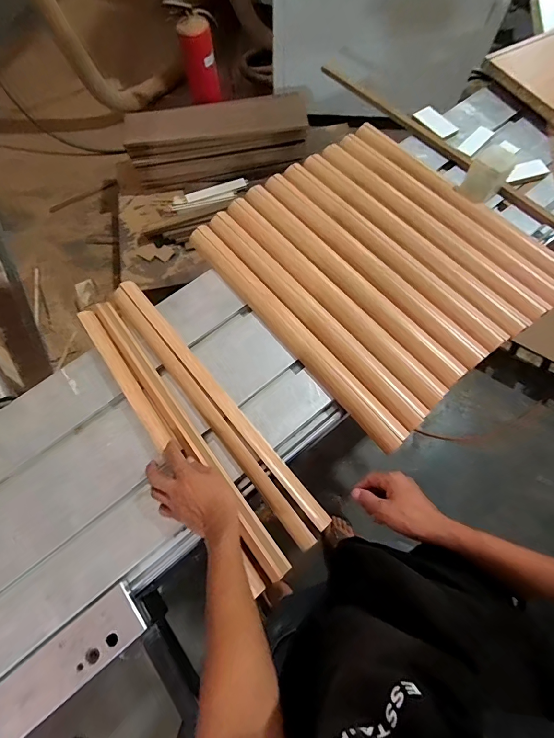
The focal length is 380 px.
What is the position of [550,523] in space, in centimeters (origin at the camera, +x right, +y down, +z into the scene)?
(91.7, 51.6, 135.3)

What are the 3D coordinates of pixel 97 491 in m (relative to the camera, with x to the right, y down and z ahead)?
(-0.286, 0.193, 0.609)

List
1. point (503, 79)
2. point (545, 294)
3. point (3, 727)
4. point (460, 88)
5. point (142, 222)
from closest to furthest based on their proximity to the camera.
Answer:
point (3, 727)
point (545, 294)
point (503, 79)
point (142, 222)
point (460, 88)

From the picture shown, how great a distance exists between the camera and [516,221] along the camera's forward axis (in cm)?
80.7

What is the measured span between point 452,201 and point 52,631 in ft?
3.32

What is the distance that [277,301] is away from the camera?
702mm

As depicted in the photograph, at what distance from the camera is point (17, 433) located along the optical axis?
64.4 centimetres

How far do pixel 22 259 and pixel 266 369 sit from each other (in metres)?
1.70

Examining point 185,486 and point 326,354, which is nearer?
point 185,486

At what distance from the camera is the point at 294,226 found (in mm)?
761

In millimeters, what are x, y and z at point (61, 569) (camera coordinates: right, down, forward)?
(-319, 294, 572)

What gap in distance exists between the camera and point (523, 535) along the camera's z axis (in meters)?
1.33

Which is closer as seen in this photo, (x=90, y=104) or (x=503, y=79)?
(x=503, y=79)

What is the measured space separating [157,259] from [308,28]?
4.104 ft

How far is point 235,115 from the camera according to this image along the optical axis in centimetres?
158.8

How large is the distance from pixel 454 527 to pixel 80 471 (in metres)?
0.55

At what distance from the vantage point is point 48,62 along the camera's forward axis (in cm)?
170.0

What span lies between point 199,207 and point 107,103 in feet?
2.95

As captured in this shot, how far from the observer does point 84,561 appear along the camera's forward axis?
1.901ft

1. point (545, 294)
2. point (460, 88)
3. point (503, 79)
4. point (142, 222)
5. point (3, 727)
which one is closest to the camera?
point (3, 727)

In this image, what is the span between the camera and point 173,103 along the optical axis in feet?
7.16

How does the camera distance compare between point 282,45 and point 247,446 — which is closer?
point 247,446

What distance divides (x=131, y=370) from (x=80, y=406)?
106mm
